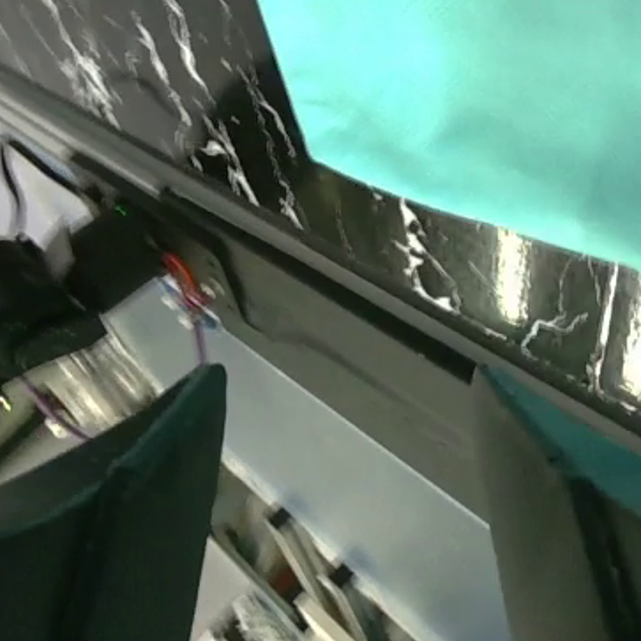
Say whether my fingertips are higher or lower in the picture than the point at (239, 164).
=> lower
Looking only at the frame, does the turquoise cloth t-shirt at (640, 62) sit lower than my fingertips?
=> no
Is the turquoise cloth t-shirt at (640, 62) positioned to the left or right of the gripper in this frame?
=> right
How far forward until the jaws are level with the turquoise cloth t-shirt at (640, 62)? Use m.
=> approx. 0.044 m
